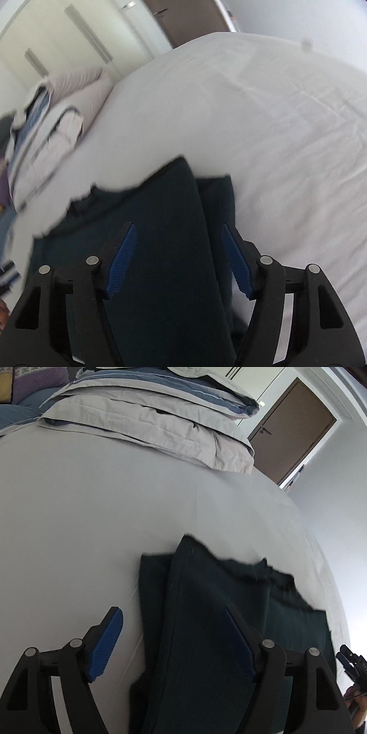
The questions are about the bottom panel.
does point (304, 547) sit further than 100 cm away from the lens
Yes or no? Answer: No
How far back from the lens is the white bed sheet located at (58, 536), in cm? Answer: 16.1 cm
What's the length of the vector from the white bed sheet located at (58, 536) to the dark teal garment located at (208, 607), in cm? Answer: 18.6 cm
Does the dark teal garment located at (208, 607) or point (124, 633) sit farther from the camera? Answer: The dark teal garment located at (208, 607)
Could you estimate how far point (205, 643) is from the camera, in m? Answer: 0.152 m
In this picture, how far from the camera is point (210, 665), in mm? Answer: 140 mm
